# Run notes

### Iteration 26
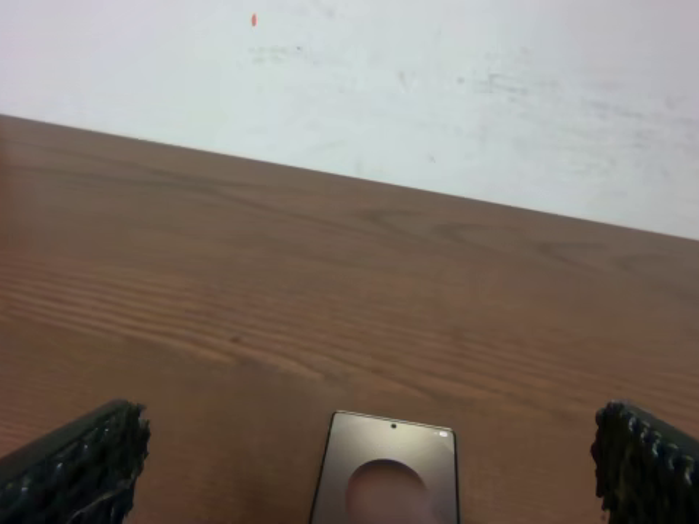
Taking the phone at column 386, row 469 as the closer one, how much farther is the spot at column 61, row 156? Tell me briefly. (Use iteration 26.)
Just about 31 cm.

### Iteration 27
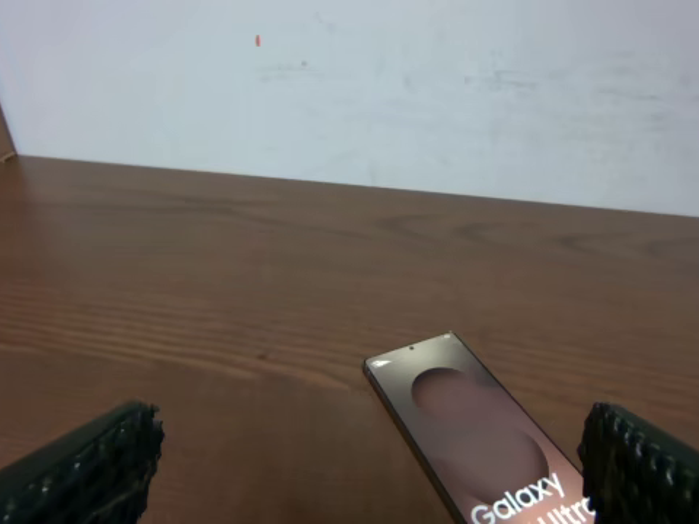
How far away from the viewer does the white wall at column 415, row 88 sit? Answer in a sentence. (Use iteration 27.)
The white wall at column 415, row 88 sits about 55 cm away.
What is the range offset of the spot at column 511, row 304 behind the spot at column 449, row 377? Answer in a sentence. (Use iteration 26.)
The gap is 8 cm.
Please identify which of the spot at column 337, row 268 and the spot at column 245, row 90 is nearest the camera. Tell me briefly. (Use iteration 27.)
Going with the spot at column 337, row 268.
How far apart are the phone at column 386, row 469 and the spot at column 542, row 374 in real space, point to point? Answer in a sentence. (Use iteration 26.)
That's roughly 16 cm.
